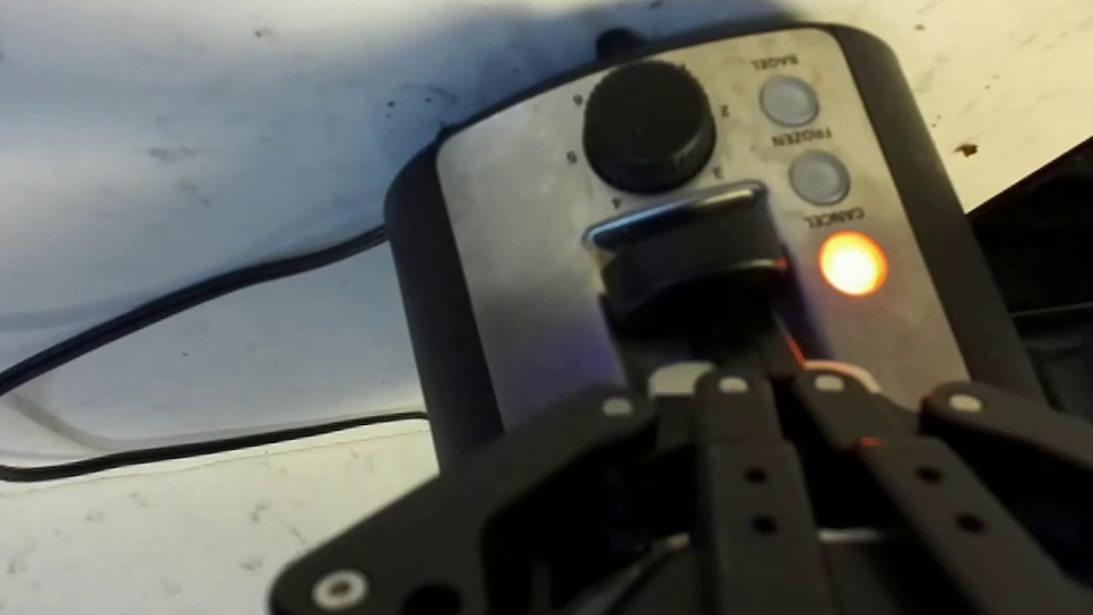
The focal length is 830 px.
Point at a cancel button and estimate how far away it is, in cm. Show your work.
Location: (851, 265)
Edge pixels: (818, 263), (887, 263)
Span in the image = 887 − 818 = 69 px
Physical span ≈ 1.3 cm
Depth = focal length × physical span ÷ span in the image = 830 × 1.3 ÷ 69 = 15.6 cm
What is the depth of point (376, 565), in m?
0.090
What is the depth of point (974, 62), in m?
0.274
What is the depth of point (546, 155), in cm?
16.8
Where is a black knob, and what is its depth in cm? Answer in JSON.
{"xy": [648, 128], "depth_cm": 15.5}
